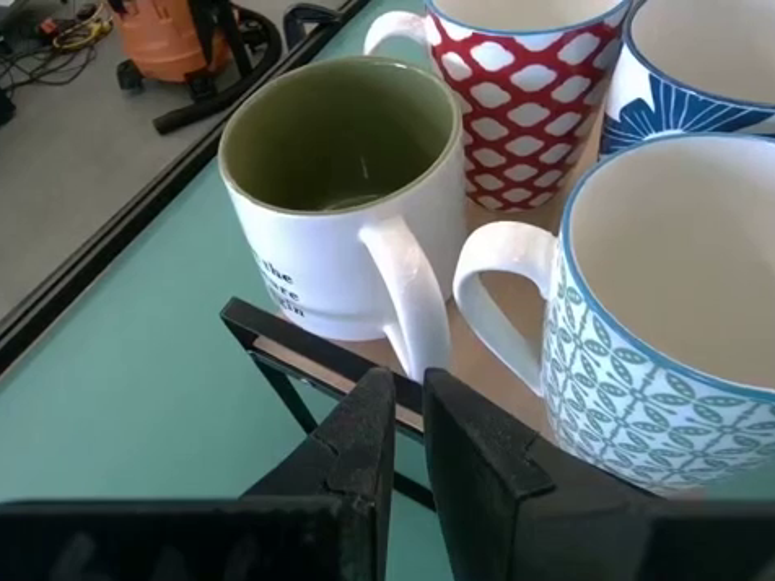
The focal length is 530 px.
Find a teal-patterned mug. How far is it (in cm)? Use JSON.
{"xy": [704, 275], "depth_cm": 16.4}
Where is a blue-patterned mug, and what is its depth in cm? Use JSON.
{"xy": [736, 65], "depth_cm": 19.1}
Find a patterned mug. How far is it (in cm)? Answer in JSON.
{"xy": [523, 54], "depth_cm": 19.2}
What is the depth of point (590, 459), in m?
0.18
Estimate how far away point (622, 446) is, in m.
0.15
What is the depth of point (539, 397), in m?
0.20
